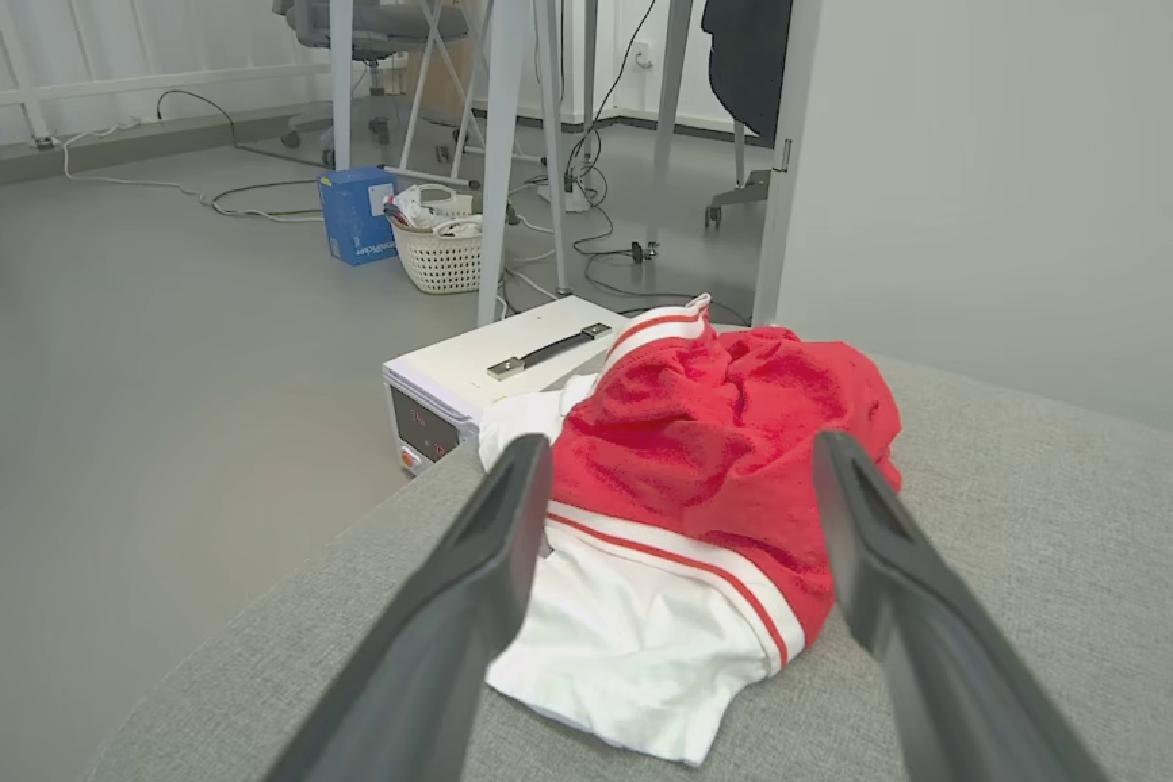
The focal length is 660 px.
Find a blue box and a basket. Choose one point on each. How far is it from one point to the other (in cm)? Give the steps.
Blue box: pixel (359, 190), depth ~ 144.8 cm
Basket: pixel (443, 260), depth ~ 136.6 cm
Gap in the image plane ~ 27.8 cm
Depth gap = 144.8 - 136.6 = 8.2 cm
Distance = sqrt(gap in the image plane**2 + depth gap**2) = sqrt(27.8**2 + 8.2**2) = 29.0 cm
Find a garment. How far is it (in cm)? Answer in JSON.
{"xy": [683, 571], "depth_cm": 26.4}
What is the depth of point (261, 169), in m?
2.218
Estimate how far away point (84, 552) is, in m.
0.777
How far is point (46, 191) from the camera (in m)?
2.069
